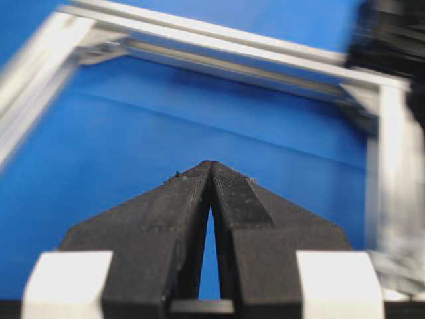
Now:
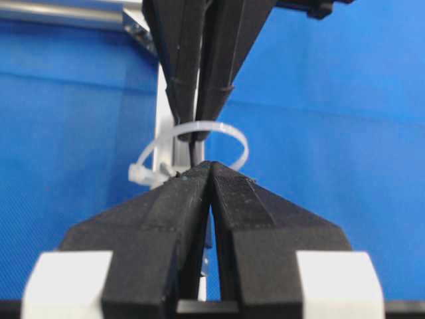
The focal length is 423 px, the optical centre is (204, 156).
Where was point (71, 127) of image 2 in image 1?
[288, 193]
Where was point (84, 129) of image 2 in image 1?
[300, 197]
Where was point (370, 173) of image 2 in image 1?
out of view
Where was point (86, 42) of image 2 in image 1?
[297, 109]
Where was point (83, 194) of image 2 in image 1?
hidden
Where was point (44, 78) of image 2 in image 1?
[261, 141]
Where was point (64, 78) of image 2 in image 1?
[279, 143]
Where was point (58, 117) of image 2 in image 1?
[275, 181]
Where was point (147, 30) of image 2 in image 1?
[364, 108]
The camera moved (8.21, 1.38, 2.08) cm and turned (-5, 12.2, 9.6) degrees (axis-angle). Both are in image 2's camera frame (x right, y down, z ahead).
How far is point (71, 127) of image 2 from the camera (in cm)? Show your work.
In image 1: (288, 193)
Lens distortion: small
Without the rotation = (288, 193) rotated by (5, -12.2, -9.6) degrees = (199, 149)
Shift in x = 199 − 71 = 128 px
Pixels from centre = 199 − 204 = -5 px
Depth = (focal length × move right − pixels from centre × move ahead) / shift = (423 × 8.21 − (-5) × 2.08) / 128 = (3472.83 − (-10.4)) / 128 = 3483.23 / 128 = 27.2 cm
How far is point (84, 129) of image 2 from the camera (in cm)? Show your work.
In image 1: (300, 197)
Lens distortion: small
Without the rotation = (300, 197) rotated by (5, -12.2, -9.6) degrees = (211, 151)
Shift in x = 211 − 84 = 127 px
Pixels from centre = 211 − 204 = 7 px
Depth = (focal length × move right − pixels from centre × move ahead) / shift = (423 × 8.21 − 7 × 2.08) / 127 = (3472.83 − 14.56) / 127 = 3458.27 / 127 = 27.2 cm
